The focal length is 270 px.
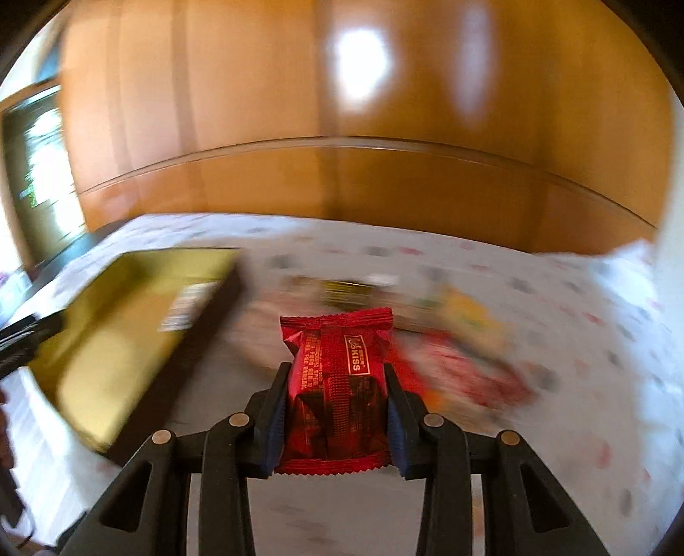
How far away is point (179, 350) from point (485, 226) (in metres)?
0.49

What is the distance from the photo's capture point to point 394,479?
144 mm

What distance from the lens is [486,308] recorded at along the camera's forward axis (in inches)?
11.56

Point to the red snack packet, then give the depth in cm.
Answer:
(337, 386), 9.0 cm

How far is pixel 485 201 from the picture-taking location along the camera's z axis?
1.326 feet

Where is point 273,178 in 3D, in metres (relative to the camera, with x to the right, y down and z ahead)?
(-0.141, -0.212, 0.517)

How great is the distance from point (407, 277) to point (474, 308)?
0.11 meters

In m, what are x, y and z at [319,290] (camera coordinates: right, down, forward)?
(-0.022, 0.012, 0.260)

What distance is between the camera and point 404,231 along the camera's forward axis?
45.8 cm

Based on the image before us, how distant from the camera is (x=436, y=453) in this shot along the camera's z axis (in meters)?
0.06

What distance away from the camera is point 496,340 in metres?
0.23

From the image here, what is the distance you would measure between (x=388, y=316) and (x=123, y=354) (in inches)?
12.62

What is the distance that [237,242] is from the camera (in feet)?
1.46

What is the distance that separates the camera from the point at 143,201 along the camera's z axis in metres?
0.69

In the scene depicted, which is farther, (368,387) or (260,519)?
(260,519)

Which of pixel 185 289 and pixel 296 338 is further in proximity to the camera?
pixel 185 289

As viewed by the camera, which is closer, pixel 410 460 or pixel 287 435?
pixel 410 460

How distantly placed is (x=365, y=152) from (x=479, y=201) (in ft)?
0.72
